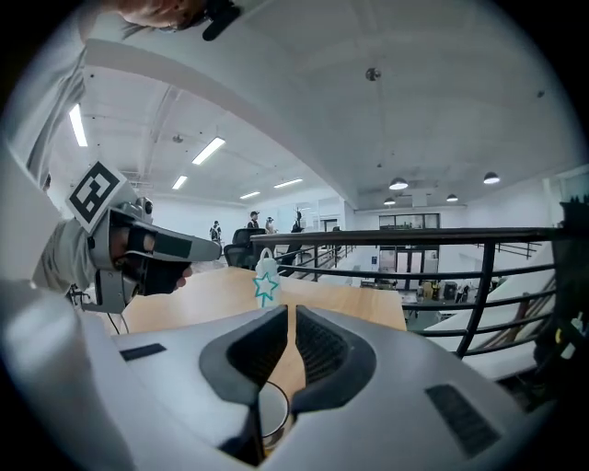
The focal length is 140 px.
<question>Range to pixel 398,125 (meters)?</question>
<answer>About 2.246 m</answer>
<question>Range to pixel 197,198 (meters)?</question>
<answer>About 5.376 m</answer>
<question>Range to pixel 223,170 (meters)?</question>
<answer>About 4.385 m</answer>
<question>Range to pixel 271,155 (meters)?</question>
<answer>About 3.813 m</answer>
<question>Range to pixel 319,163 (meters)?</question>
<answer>About 2.204 m</answer>
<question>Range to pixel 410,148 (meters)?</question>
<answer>About 2.896 m</answer>
